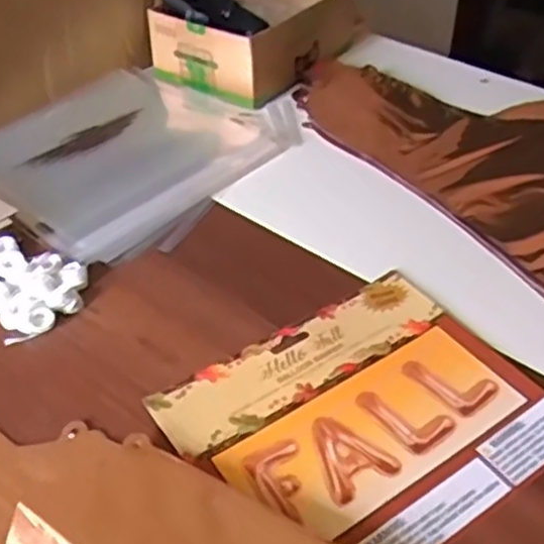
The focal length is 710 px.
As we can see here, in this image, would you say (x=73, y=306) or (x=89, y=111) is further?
(x=89, y=111)

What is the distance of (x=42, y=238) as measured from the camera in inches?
20.52

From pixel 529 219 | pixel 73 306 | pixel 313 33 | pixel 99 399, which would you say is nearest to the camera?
pixel 99 399

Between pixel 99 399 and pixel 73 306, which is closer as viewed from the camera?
pixel 99 399

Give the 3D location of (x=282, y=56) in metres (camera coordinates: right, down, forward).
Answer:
(0.009, -0.200, 0.655)

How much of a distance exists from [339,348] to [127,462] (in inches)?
5.75

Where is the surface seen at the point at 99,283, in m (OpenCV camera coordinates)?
(-0.119, 0.008, 0.494)

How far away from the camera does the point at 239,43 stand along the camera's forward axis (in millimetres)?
618

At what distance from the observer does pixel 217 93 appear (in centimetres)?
67.2

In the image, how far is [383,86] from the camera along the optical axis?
666 mm

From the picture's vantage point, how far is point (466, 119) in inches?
24.85

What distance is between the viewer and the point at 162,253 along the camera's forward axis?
519mm

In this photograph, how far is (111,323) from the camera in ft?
1.520

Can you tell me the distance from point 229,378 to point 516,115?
43.2 centimetres

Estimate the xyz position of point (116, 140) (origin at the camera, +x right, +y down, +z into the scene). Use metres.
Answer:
(-0.137, -0.116, 0.629)

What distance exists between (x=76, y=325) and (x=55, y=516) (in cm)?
14.3

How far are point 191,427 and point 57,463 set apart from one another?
7.2 cm

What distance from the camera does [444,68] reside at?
737 mm

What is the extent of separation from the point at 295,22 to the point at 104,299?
0.334 meters

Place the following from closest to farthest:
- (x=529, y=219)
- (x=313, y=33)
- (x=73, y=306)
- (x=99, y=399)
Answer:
(x=99, y=399) < (x=73, y=306) < (x=529, y=219) < (x=313, y=33)

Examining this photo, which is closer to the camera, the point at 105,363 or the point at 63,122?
the point at 105,363

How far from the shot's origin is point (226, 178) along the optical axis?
22.76 inches

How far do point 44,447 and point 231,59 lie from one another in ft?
1.256
